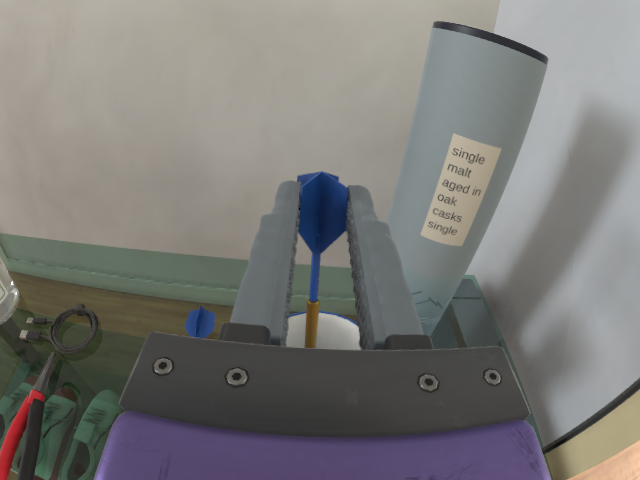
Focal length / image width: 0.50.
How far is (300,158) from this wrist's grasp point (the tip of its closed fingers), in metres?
0.730

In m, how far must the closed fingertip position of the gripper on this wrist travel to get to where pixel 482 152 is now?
0.124

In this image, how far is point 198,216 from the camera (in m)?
0.975

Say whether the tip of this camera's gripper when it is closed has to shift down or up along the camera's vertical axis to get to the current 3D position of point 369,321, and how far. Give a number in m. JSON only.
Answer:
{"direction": "down", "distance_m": 0.045}

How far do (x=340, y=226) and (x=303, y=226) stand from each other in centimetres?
1.8

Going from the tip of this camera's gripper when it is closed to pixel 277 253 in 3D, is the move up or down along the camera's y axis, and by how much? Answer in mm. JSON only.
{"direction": "down", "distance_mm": 27}

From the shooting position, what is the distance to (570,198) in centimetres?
31.7

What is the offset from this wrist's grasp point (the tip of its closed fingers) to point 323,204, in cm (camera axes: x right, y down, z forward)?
(0.0, 0.4, -0.6)

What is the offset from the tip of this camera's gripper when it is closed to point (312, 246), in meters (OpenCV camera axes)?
(-0.006, 0.025, 0.001)

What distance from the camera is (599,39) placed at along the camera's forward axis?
0.229m

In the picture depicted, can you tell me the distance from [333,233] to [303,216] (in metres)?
0.019

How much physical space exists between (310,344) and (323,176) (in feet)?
0.350

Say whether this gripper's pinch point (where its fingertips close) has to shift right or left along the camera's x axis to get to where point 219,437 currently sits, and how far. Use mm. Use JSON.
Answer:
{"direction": "left", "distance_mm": 18}

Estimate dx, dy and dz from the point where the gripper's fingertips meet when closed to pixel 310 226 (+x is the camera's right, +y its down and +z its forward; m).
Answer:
(-0.007, 0.015, -0.006)

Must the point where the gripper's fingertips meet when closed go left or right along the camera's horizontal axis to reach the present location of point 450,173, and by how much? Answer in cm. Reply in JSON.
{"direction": "right", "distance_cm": 9.3}

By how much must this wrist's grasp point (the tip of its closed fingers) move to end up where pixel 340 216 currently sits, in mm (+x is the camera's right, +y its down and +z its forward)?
(8, 11, -10)

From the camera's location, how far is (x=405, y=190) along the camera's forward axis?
10.15 inches

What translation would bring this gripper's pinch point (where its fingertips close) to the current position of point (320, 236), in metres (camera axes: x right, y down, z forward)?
(-0.002, 0.020, 0.001)

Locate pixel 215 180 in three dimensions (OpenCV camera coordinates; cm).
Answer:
(-30.5, -17.4, 90.0)

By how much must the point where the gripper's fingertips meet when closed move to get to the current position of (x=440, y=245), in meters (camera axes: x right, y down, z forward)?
(0.097, 0.027, 0.087)
